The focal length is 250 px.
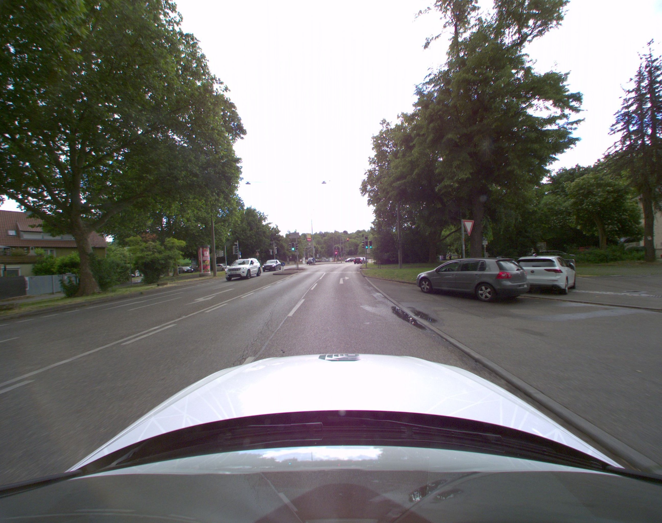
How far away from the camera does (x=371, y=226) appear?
39.0 meters

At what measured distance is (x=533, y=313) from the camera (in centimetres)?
647

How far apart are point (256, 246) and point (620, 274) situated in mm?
58343

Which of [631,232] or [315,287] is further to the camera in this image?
[631,232]

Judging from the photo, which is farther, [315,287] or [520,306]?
[315,287]

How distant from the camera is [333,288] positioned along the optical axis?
12.8 metres

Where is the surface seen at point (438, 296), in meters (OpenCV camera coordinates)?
(3.95, 1.38, 9.55)

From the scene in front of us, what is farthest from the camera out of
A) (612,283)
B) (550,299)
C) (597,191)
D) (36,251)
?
(36,251)

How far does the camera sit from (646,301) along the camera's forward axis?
7159mm

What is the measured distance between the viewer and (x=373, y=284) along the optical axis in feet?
46.0

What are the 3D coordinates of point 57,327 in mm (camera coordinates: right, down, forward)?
(-7470, 1789, 6657)

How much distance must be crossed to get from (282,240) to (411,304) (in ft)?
217

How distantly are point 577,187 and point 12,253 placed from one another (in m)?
65.6

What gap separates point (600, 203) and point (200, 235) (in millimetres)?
45367

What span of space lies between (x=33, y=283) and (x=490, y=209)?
37.5 meters

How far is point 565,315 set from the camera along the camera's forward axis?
6.07 metres

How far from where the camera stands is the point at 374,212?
96.2 feet

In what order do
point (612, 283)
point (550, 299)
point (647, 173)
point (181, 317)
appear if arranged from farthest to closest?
point (647, 173)
point (612, 283)
point (550, 299)
point (181, 317)

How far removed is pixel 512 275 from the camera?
793 centimetres

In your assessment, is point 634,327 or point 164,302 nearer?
point 634,327

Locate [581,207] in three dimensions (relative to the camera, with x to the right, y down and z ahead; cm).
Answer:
(2289, -479, 2309)

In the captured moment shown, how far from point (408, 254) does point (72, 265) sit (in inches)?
1554

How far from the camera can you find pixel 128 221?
20.1m
